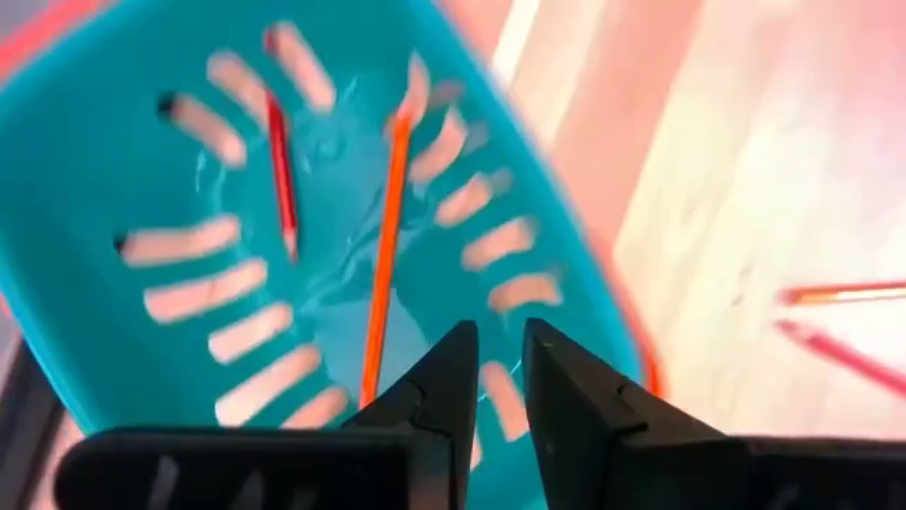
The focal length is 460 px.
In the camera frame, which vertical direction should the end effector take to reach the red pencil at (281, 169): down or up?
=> up
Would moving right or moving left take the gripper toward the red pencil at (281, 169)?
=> left
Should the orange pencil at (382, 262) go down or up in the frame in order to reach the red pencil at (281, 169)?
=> up
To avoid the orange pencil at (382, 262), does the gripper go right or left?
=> right
